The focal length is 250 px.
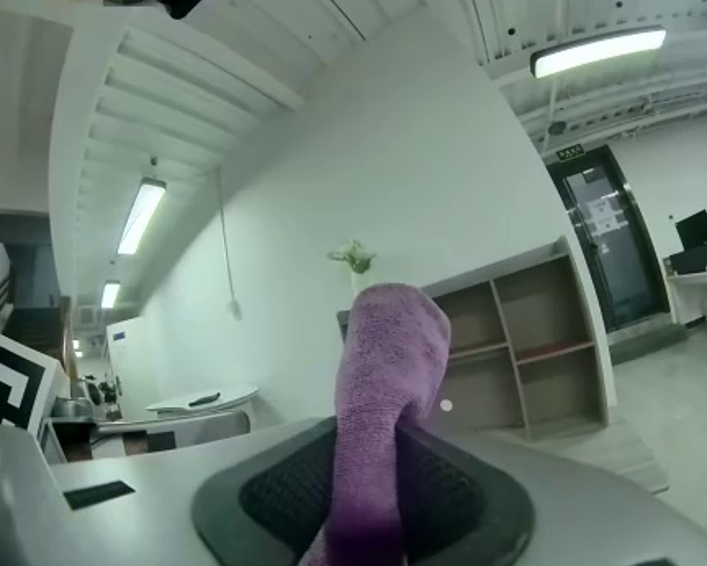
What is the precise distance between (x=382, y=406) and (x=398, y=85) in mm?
1463

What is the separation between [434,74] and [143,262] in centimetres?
402.5

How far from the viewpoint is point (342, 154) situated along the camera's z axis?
123.8 centimetres

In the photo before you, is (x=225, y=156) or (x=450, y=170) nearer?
(x=450, y=170)

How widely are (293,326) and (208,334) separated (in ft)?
3.593

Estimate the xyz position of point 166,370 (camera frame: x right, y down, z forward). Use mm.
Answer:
(-2417, 1093, 2664)

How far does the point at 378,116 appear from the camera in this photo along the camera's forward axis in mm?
1127

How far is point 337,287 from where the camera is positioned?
1.213 m

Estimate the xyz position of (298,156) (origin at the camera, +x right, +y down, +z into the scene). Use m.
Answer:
(-0.340, -0.778, 1.421)

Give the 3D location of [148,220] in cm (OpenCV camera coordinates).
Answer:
(-175.6, -55.0, 176.9)

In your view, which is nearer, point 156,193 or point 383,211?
point 383,211

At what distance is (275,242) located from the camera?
58.50 inches

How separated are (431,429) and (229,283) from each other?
1.939 metres

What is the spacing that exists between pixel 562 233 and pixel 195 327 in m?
2.692

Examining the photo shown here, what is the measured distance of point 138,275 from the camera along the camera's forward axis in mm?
3228

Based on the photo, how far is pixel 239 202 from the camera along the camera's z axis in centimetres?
175.1

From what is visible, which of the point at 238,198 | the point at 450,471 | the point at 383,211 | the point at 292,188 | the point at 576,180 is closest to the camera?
the point at 450,471

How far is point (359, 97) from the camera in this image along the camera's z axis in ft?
3.940

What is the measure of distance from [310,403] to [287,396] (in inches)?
7.47

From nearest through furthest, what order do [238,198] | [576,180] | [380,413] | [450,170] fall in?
[380,413] < [450,170] < [238,198] < [576,180]

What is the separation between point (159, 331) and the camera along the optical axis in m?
2.771

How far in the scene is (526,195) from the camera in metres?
0.770

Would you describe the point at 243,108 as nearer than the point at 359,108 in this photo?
No
